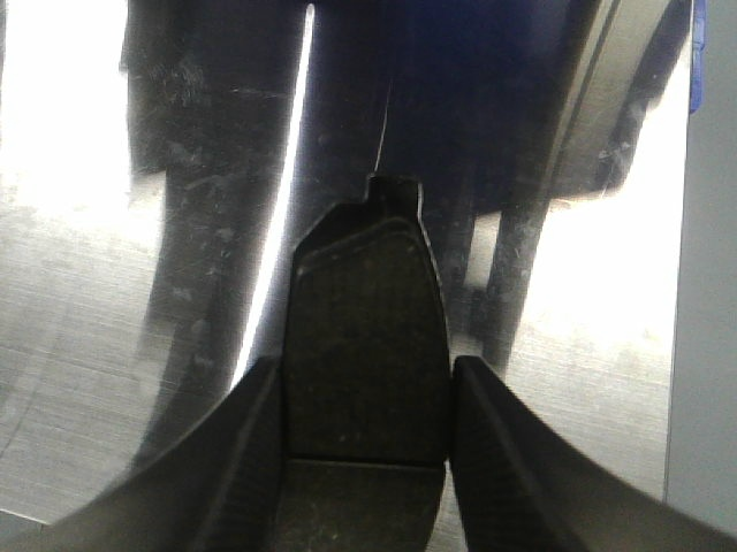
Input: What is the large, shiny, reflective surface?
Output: A metal table
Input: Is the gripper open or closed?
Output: The gripper is partly open, with its fingers spread apart.
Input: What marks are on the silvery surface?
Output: Fine scratches and smudges
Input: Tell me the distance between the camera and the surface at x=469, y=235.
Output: About 0.293m
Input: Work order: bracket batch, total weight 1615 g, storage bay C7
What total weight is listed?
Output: 1615 g
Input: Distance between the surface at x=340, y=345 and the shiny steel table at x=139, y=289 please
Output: About 0.210m
